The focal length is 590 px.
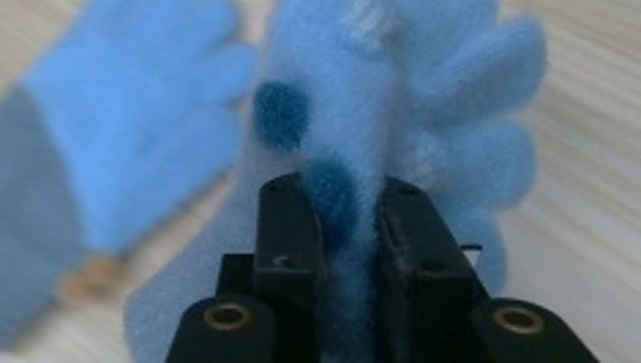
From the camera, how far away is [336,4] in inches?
3.89

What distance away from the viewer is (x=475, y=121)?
11.5cm

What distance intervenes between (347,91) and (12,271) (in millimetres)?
127

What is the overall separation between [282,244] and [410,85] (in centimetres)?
4.2

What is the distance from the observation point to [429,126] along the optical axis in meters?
0.11

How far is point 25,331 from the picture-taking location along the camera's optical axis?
17.7 cm

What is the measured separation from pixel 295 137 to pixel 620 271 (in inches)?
5.28

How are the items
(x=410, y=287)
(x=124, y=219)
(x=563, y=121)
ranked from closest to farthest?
(x=410, y=287)
(x=124, y=219)
(x=563, y=121)

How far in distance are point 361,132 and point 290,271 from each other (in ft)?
0.10

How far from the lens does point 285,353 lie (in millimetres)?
74

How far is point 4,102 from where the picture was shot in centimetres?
18.6

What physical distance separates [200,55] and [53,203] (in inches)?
2.68

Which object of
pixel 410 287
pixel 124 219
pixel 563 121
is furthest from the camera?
pixel 563 121

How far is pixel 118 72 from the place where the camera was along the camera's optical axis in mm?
194

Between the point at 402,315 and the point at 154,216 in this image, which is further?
the point at 154,216

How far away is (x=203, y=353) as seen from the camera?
62 millimetres

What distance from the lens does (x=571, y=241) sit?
0.19m

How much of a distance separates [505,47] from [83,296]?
14.3cm

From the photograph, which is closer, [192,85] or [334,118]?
[334,118]

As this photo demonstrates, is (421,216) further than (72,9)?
No

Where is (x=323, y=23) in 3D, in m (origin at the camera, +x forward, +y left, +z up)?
(0.097, 0.000, 0.026)

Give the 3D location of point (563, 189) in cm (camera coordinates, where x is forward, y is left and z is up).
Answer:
(19.2, -7.6, -0.3)

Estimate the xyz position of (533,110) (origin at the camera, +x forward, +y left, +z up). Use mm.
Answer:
(201, -70, 23)
